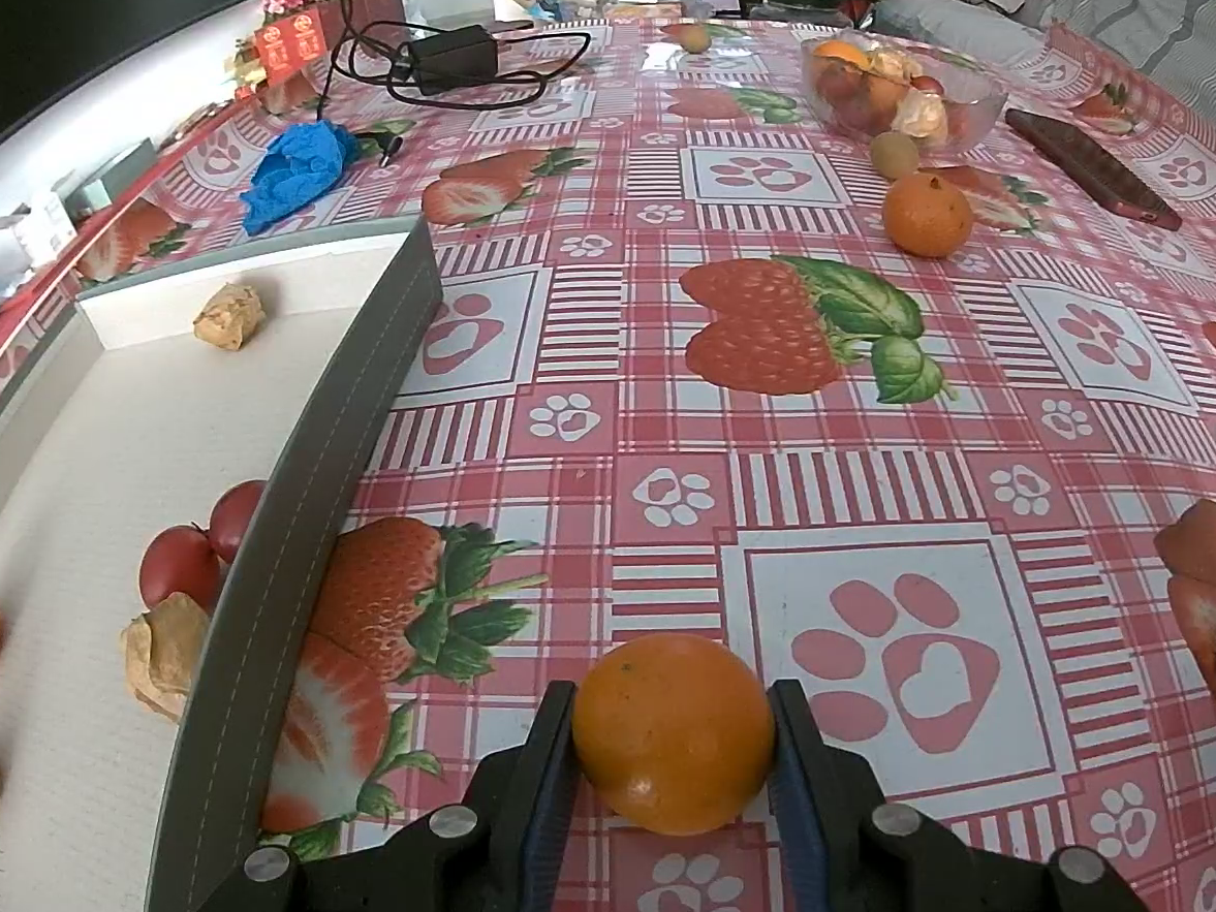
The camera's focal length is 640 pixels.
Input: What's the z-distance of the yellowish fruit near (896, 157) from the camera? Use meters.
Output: 0.256
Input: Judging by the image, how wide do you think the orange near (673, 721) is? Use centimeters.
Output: 3.2
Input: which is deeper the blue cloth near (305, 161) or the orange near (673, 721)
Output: blue cloth
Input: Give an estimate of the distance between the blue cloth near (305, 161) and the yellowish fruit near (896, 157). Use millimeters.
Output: 334
